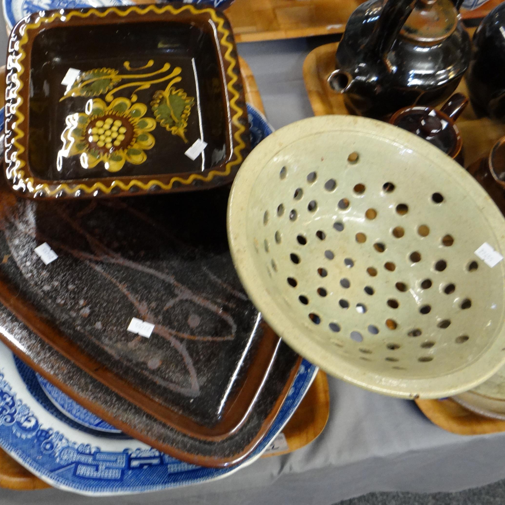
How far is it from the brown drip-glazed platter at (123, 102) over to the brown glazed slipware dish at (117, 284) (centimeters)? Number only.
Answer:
19.9
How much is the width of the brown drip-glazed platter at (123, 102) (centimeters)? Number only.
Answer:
19.1
